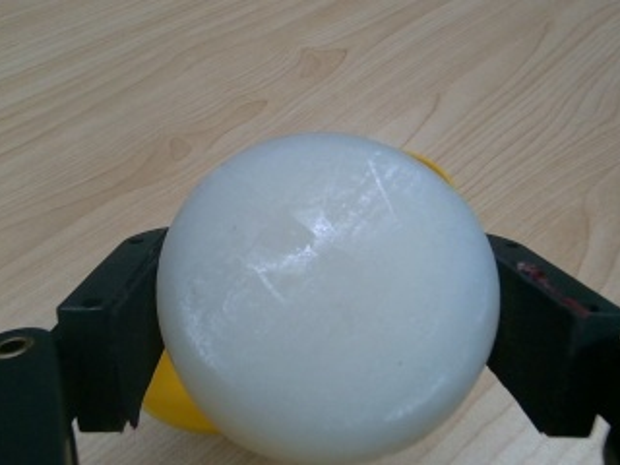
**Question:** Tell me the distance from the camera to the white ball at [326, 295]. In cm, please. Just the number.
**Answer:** 7

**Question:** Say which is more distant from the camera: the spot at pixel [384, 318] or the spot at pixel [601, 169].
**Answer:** spot at pixel [601, 169]

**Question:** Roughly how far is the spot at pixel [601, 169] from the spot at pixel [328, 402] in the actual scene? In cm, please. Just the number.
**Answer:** 24

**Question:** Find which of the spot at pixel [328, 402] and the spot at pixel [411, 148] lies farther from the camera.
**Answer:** spot at pixel [411, 148]

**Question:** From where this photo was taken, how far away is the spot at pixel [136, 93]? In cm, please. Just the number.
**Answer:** 23

